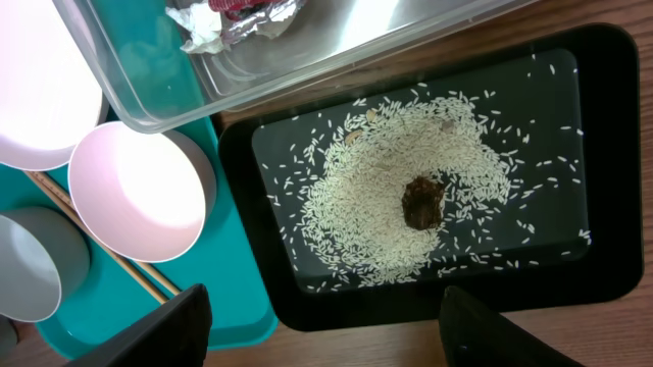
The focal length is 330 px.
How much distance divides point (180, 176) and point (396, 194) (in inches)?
7.40

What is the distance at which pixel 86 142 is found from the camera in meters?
0.259

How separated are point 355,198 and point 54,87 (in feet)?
0.939

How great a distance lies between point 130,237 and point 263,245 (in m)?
0.120

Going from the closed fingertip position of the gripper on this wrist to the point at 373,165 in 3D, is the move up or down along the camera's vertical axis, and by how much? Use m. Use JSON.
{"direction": "up", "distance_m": 0.048}

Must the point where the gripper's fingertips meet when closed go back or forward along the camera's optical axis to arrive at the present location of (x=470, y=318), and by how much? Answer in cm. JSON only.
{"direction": "back", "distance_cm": 2.0}

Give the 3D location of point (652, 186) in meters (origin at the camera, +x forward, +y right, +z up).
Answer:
(0.244, 0.244, -0.003)

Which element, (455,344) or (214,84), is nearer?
(455,344)

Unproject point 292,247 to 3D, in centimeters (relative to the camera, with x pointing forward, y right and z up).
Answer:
(30.9, -2.9, -6.1)

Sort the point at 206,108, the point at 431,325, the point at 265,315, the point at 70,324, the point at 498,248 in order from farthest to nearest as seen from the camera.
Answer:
1. the point at 70,324
2. the point at 265,315
3. the point at 431,325
4. the point at 498,248
5. the point at 206,108

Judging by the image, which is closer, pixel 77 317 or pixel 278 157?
pixel 278 157

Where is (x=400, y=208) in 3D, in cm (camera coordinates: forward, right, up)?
(27.2, 6.3, -2.2)

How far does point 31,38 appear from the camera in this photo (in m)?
0.284

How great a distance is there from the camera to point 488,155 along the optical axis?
0.254 metres

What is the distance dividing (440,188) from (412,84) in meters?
0.085

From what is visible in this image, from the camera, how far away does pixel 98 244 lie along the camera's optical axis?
34.1 centimetres

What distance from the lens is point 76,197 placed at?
27.3 centimetres

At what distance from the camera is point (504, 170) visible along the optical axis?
25.5 cm

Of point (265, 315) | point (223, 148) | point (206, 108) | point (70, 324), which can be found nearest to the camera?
point (206, 108)

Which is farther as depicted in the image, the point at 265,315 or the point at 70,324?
the point at 70,324

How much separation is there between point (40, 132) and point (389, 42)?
0.327 meters

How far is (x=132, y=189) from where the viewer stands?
304 mm

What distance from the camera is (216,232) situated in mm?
318

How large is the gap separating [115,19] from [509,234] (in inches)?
12.55

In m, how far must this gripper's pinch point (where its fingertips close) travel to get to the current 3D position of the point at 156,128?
0.143

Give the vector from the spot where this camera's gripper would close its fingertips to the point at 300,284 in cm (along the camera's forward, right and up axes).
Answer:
(22.5, -2.2, -6.5)

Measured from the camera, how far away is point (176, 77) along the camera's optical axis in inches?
9.65
